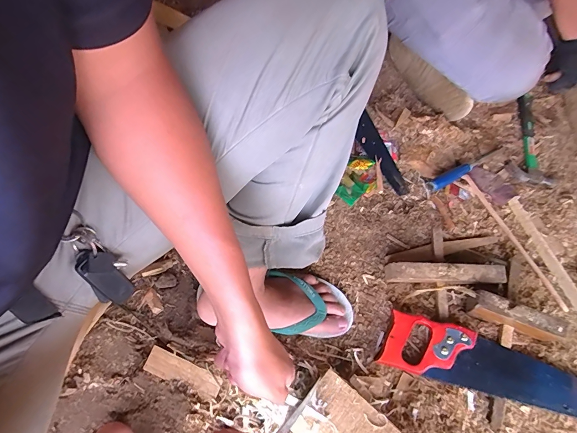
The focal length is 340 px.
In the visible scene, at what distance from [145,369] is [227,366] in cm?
26.5

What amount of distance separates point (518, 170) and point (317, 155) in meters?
0.547

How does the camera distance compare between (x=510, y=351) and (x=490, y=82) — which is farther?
(x=490, y=82)

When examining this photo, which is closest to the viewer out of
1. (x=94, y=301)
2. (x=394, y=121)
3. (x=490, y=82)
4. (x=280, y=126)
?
(x=280, y=126)

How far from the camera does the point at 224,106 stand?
12.29 inches

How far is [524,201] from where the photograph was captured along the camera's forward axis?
2.179 feet

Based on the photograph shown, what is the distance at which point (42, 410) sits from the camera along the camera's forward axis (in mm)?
332

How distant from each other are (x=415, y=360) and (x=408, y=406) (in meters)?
0.069

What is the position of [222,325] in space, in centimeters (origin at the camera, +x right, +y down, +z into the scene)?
(-6.4, 10.5, 32.5)

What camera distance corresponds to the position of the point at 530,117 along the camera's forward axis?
29.94 inches

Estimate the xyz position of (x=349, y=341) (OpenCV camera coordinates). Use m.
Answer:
(0.102, 0.210, 0.567)

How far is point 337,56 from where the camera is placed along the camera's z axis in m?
0.302

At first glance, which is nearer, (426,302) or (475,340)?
(475,340)

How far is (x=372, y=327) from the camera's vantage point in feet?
1.880

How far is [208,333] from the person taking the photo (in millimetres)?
565

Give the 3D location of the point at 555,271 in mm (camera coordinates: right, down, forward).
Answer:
(476, 98, 602)

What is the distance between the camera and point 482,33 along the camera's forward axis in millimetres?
604

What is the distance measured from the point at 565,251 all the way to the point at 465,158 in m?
0.250

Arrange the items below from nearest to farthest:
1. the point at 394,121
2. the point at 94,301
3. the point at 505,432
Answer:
the point at 94,301
the point at 505,432
the point at 394,121

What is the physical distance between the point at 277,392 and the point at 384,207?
17.61 inches

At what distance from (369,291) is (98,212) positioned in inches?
17.72

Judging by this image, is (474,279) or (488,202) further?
(488,202)

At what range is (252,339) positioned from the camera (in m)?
0.317
